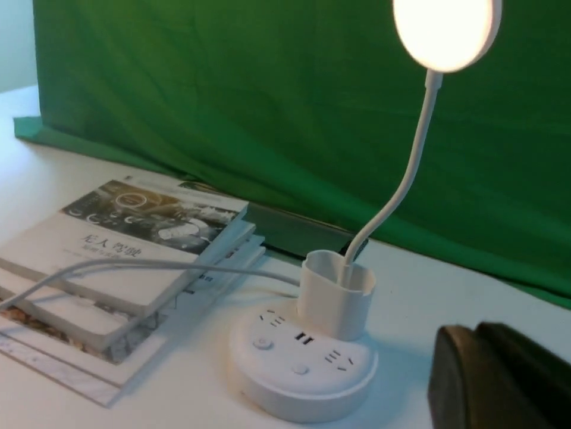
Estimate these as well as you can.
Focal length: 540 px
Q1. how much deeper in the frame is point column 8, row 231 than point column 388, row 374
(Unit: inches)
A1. approximately 5.5 inches

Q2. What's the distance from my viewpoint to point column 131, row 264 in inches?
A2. approximately 20.9 inches

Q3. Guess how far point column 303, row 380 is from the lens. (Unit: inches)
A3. approximately 17.2 inches

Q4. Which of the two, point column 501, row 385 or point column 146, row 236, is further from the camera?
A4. point column 146, row 236

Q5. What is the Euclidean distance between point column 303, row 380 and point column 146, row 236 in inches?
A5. approximately 9.3 inches

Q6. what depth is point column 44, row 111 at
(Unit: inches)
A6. approximately 35.5 inches

